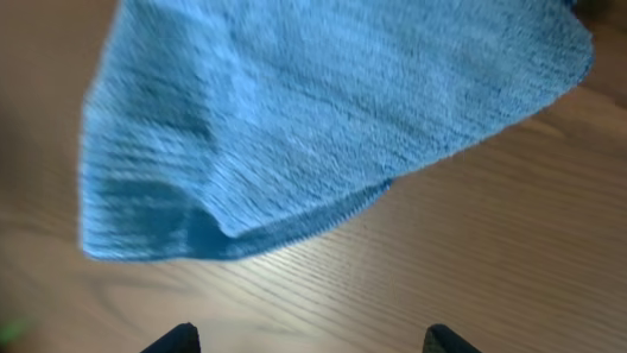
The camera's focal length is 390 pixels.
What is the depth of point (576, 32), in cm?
14.3
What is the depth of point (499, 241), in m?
0.213
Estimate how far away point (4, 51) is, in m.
0.251
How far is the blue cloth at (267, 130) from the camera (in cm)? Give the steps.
Physical size ≈ 20.5 cm
Endpoints: (83, 130), (499, 130)
Size in pixels = 499 - 83 = 416 px
Distance from the camera = focal length × physical size / size in pixels = 390 × 20.5 / 416 = 19.2 cm
